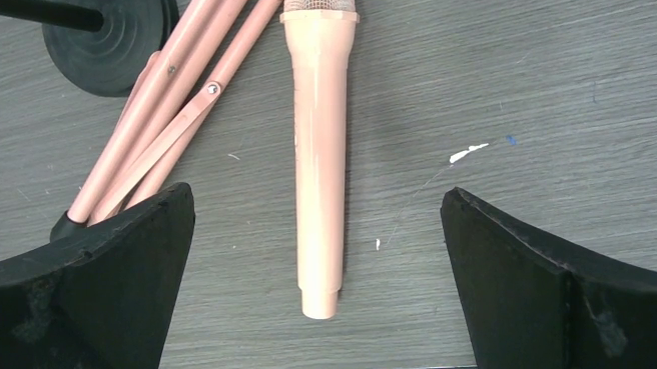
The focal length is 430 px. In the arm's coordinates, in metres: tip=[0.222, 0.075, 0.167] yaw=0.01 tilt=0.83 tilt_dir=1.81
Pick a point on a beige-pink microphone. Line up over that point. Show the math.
Beige-pink microphone: pixel (319, 19)
Going straight down, the gripper lands at: (375, 152)
Offset right in the image: about -0.027 m
Offset up in the image: about 0.082 m
Image right, in the arm's axes = (cos(yaw), sin(yaw)) = (cos(0.01), sin(0.01)) = (1.000, 0.010)
Image up, in the arm's axes = (-sin(yaw), cos(yaw)) = (-0.010, 1.000)
Move = offset right * image right + offset up * image up = -0.027 * (1.000, 0.010) + 0.082 * (-0.010, 1.000) = (-0.028, 0.082) m
Goal = tip + move = (0.222, 0.075) + (-0.028, 0.082) = (0.194, 0.157) m
Length of the move = sqrt((-0.028)^2 + 0.082^2) = 0.087 m
Already lined up (within 0.02 m)? 0.087 >= 0.02, so no
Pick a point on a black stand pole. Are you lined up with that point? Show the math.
Black stand pole: pixel (107, 14)
Going straight down, the gripper lands at: (375, 152)
Offset right in the image: about -0.193 m
Offset up in the image: about 0.100 m
Image right, in the arm's axes = (cos(yaw), sin(yaw)) = (cos(0.01), sin(0.01)) = (1.000, 0.010)
Image up, in the arm's axes = (-sin(yaw), cos(yaw)) = (-0.010, 1.000)
Move = offset right * image right + offset up * image up = -0.193 * (1.000, 0.010) + 0.100 * (-0.010, 1.000) = (-0.194, 0.098) m
Goal = tip + move = (0.222, 0.075) + (-0.194, 0.098) = (0.028, 0.173) m
Length of the move = sqrt((-0.194)^2 + 0.098^2) = 0.217 m
Lined up (within 0.02 m)? 0.217 >= 0.02, so no
